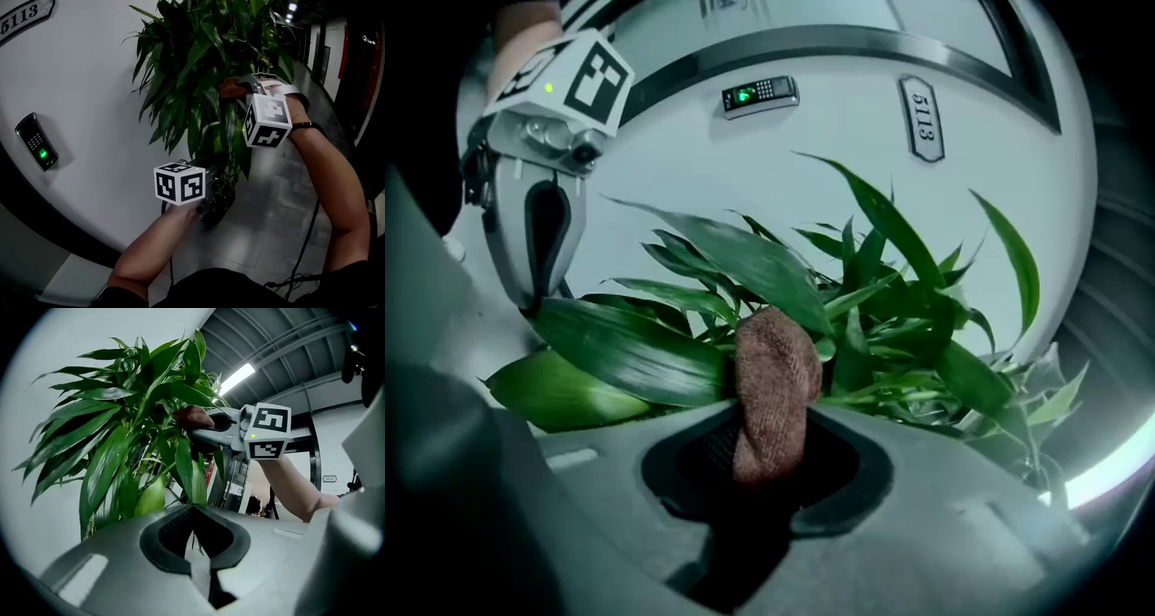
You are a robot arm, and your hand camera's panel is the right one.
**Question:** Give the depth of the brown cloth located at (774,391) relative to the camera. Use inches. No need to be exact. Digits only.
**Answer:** 3

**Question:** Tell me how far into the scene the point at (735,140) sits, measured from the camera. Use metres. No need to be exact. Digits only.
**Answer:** 0.38

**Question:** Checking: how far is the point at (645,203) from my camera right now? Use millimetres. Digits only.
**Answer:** 476

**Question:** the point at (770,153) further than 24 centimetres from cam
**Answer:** Yes.

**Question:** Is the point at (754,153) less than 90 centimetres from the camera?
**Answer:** Yes.

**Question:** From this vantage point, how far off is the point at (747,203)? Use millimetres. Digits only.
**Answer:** 453

